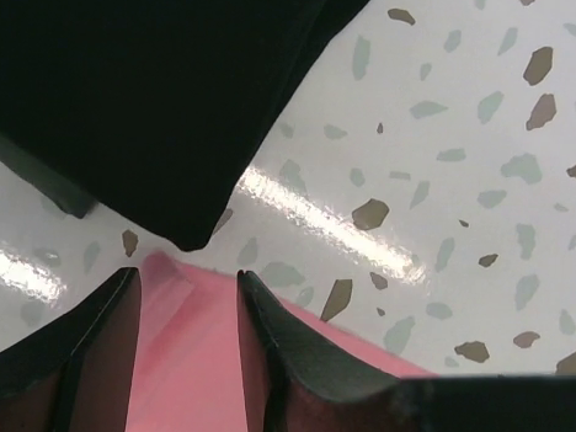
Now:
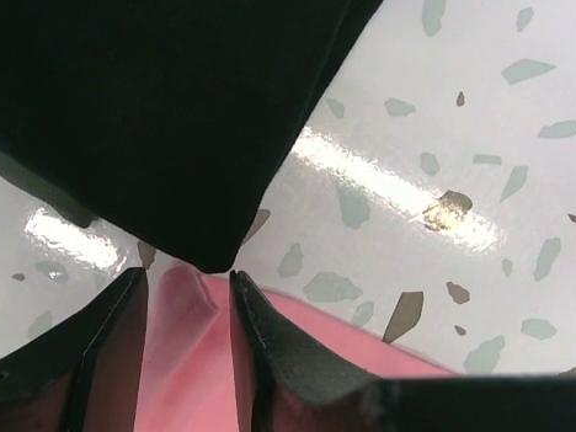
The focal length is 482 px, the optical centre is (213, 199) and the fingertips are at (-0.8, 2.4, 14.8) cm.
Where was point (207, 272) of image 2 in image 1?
[184, 252]
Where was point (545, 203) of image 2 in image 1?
[443, 211]
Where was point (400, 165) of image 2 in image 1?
[335, 177]
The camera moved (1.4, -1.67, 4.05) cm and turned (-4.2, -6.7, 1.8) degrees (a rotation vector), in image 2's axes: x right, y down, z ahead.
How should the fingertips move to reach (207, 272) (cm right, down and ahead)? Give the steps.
In image 1: (184, 252)
Lens distortion: small
Without the rotation = (184, 252) rotated by (4.2, 6.7, -1.8) degrees = (242, 216)
Disparity in y = 216 - 272 = -56 px
Pixels from centre = 216 - 199 = 17 px
Depth = (focal length · move down - pixels from centre · move ahead) / disparity = (482 · (-1.67) - 17 · 4.05) / (-56) = (-804.94 - 68.85) / (-56) = -873.79 / (-56) = 15.6 cm
Right of the camera = (x - centre x) · depth / focal length = (207 - 213) · 15.6 / 482 = -0.2 cm
Down from the camera = (y - centre y) · depth / focal length = (272 - 199) · 15.6 / 482 = 2.4 cm
From the fingertips = (right, down, depth) - fingertips = (-0.2, 2.4, 15.6) - (-0.8, 2.4, 14.8) = (0.6, 0.0, 0.8) cm
If I closed now, would that point be between the fingertips? maybe
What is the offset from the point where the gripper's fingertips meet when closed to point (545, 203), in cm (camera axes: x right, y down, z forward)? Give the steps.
In image 1: (443, 211)
Lens distortion: small
Without the rotation = (443, 211) rotated by (4.2, 6.7, -1.8) degrees = (517, 167)
Disparity in y = 167 - 203 = -36 px
Pixels from centre = 167 - 199 = -32 px
Depth = (focal length · move down - pixels from centre · move ahead) / disparity = (482 · (-1.67) - (-32) · 4.05) / (-36) = (-804.94 - (-129.6)) / (-36) = -675.34 / (-36) = 18.8 cm
Right of the camera ≈ 13.2 cm
Down from the camera ≈ 0.2 cm
From the fingertips = (right, down, depth) - fingertips = (13.2, 0.2, 18.8) - (-0.8, 2.4, 14.8) = (14.0, -2.2, 4.0) cm
If I closed now, would that point be between the fingertips? no
